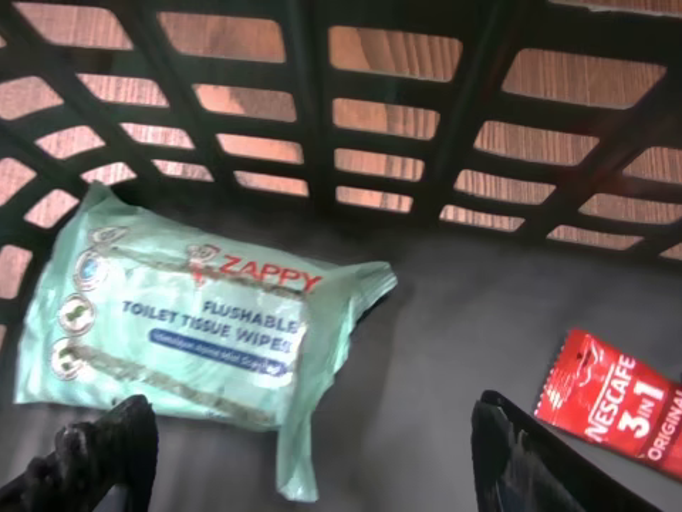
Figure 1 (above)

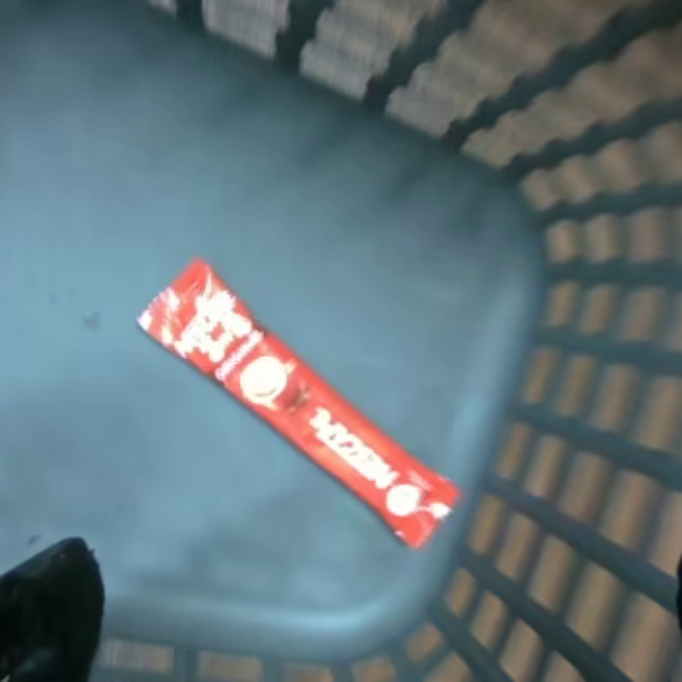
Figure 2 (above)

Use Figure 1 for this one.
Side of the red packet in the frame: right.
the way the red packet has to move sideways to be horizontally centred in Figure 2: right.
